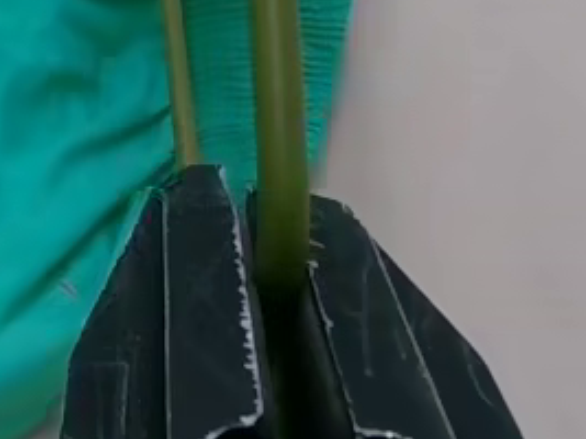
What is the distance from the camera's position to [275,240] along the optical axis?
0.077 meters

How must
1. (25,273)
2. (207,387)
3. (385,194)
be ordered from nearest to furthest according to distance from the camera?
(207,387)
(25,273)
(385,194)

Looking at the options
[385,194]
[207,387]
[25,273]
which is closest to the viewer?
[207,387]

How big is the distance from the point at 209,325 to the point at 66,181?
0.144 m

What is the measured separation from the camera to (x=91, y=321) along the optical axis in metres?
0.071

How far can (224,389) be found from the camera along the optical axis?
62mm

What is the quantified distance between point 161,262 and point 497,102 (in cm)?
21.5

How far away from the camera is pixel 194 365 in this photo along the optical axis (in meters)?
0.064

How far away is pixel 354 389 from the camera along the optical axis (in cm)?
6.6

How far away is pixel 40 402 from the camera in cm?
18.0

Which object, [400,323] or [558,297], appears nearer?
[400,323]

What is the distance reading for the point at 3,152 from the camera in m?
0.201

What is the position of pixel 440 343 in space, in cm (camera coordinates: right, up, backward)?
(1.2, -1.0, -7.2)

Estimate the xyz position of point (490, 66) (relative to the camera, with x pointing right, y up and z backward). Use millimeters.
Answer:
(61, 48, -278)

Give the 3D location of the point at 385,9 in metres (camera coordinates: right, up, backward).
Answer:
(0.029, 0.067, -0.277)

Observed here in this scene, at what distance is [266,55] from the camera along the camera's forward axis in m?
0.077

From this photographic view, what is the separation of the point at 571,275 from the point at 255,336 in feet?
0.658

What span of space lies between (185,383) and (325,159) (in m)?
0.185

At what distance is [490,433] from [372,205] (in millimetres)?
177

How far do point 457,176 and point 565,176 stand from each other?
35mm

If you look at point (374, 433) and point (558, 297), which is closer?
point (374, 433)

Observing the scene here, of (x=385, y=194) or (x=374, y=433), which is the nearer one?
(x=374, y=433)

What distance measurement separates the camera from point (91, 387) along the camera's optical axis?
6.5 cm
